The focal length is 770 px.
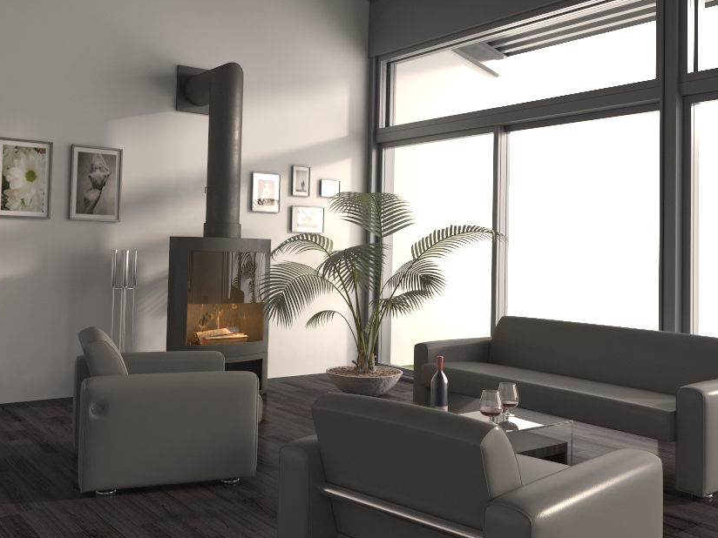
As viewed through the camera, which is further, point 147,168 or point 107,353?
point 147,168

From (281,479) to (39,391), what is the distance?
12.7 ft

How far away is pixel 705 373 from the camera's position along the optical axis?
436cm

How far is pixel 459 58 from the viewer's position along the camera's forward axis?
830 centimetres

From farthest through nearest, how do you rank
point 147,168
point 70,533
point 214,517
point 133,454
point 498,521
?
point 147,168 → point 133,454 → point 214,517 → point 70,533 → point 498,521

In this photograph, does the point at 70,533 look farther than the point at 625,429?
No

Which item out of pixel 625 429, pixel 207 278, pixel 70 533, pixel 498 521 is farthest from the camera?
pixel 207 278

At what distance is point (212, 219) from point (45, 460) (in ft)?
7.58

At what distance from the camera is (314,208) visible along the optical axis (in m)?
7.20

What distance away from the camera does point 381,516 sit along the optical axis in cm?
239

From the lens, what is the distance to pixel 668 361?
454 cm

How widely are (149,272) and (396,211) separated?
2070mm

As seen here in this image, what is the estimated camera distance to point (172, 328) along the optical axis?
580 centimetres

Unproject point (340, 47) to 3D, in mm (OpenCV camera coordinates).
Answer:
(-181, -2140, 7333)

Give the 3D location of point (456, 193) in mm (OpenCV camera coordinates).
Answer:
(1051, -817, 8324)

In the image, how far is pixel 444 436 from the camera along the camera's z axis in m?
2.11

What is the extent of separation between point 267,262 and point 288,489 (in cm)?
382

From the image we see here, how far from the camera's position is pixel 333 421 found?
2.41 metres

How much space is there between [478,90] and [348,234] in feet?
7.92

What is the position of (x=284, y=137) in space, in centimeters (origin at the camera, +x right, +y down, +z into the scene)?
(-68, -120, 699)

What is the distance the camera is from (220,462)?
3.81m

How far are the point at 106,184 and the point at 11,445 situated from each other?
2253 millimetres
